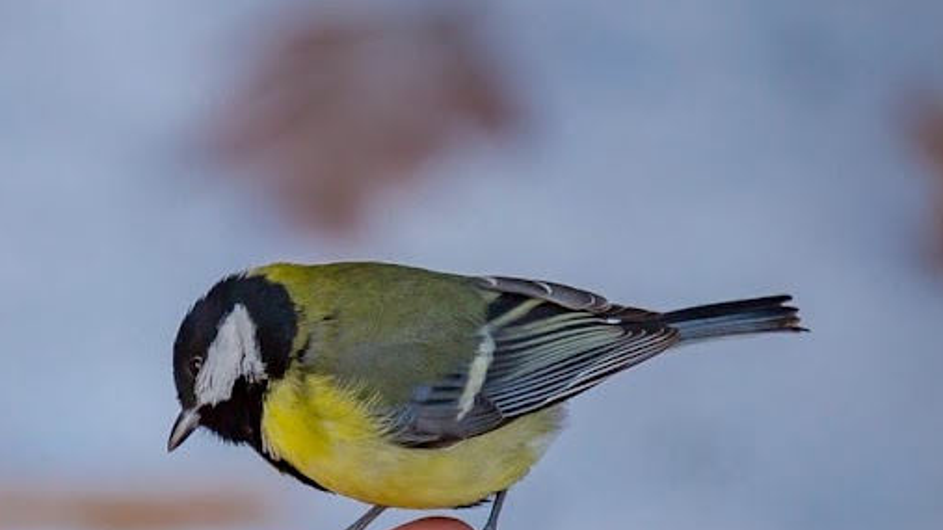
Query: Along the viewing direction, how far away is the great tit bird?
Result: Close to 29.2 in.
